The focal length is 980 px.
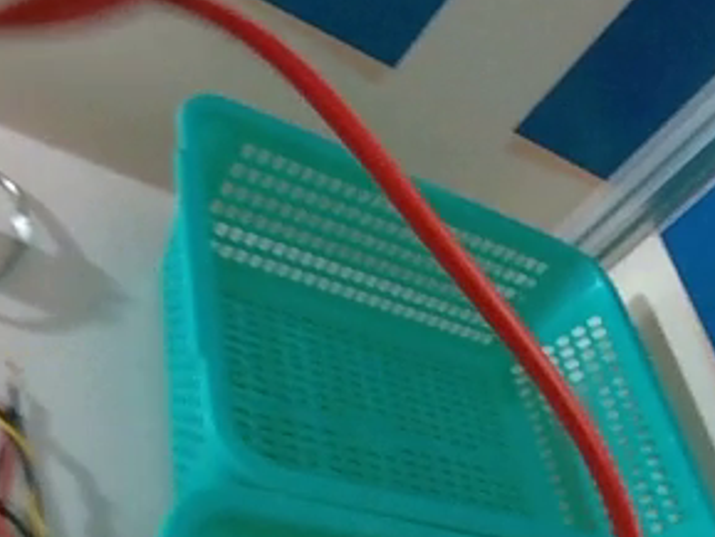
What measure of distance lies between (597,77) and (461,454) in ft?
0.929

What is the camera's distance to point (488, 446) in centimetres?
66.8

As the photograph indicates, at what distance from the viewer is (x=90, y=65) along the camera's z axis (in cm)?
64.5

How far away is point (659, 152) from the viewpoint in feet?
2.461

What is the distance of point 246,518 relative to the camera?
375 mm

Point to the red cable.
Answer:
(496,313)

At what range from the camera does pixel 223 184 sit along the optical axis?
1.930 feet

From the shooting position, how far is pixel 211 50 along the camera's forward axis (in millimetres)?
650

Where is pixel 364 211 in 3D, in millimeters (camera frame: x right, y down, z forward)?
(4, -36, 631)

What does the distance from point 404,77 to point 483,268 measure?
0.143 m

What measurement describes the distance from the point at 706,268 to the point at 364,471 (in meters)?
0.309

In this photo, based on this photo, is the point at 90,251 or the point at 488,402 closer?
the point at 90,251

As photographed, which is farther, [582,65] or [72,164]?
[582,65]

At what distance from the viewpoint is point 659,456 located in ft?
2.030

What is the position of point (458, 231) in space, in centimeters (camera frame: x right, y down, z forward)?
(6.8, -2.4, 66.5)

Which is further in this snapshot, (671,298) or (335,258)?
(671,298)

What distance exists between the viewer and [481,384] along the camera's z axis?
2.341ft

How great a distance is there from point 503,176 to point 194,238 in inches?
13.94
